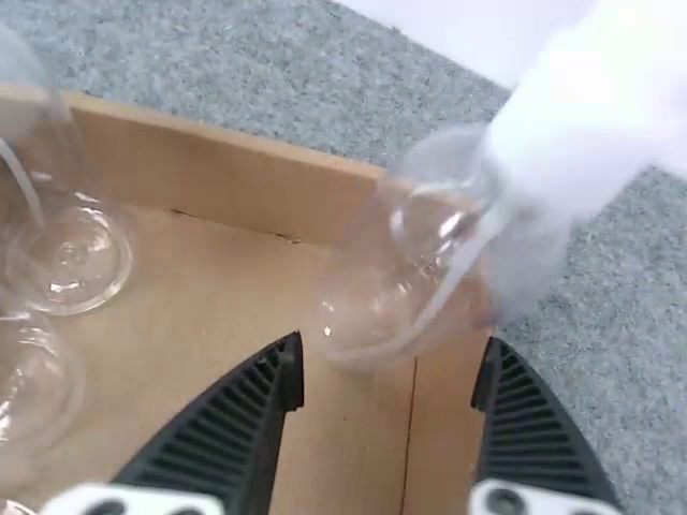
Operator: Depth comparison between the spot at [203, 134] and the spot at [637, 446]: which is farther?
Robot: spot at [637, 446]
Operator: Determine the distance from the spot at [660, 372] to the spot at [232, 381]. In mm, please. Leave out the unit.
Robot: 219
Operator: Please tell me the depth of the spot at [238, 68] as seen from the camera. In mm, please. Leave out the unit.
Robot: 248
